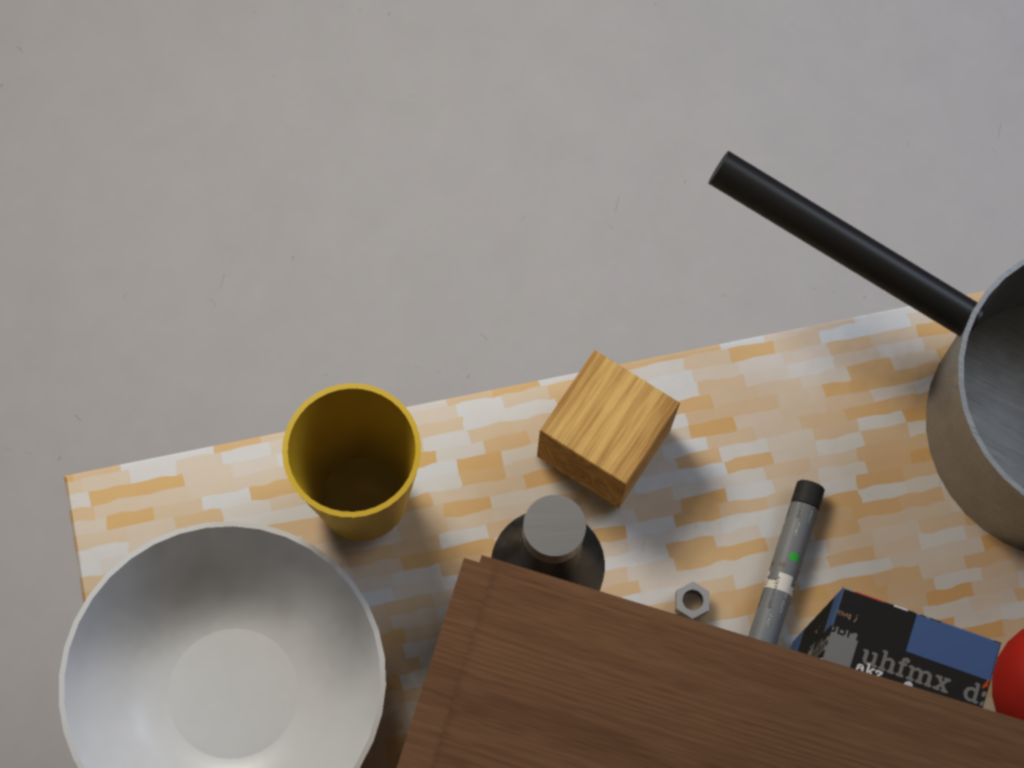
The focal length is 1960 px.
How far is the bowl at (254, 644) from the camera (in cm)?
109.2
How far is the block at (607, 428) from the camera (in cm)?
112.5
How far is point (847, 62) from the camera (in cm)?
193.8
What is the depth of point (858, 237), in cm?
111.3
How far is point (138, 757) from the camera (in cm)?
111.2
